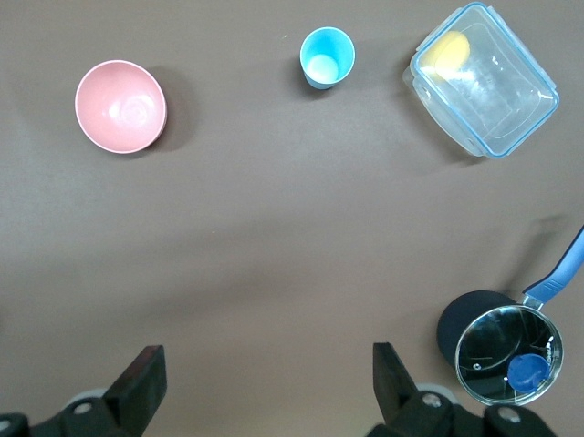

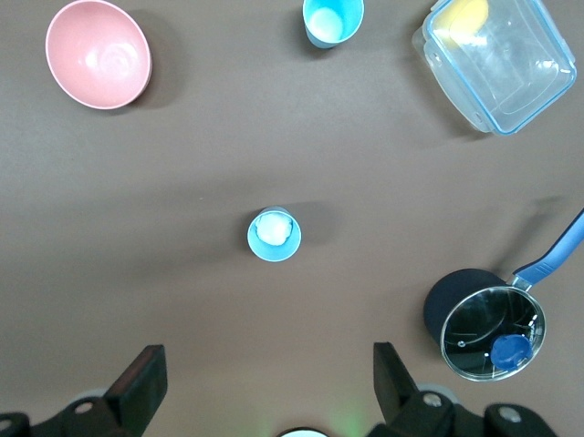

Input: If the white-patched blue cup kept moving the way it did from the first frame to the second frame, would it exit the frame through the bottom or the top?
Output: The bottom.
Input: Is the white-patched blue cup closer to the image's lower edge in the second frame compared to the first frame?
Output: Yes.
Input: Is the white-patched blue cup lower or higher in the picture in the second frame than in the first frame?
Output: Lower.
